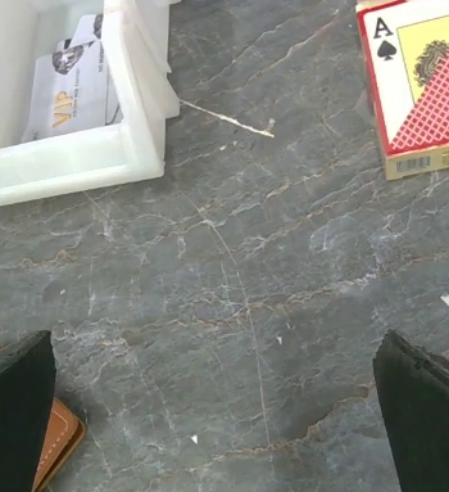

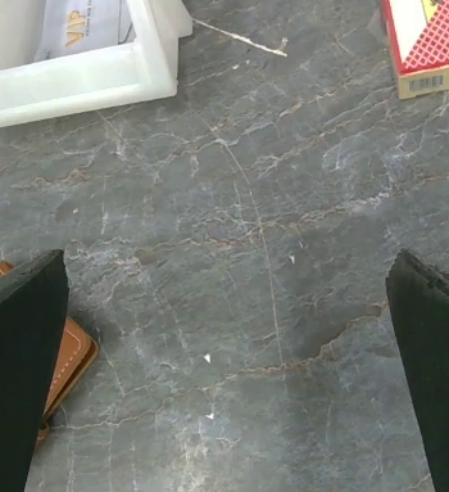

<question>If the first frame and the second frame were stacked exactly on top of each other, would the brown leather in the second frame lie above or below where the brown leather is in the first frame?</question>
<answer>Above</answer>
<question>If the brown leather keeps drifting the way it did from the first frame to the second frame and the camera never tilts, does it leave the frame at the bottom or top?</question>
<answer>Top</answer>
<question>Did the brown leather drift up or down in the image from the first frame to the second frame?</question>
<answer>Up</answer>
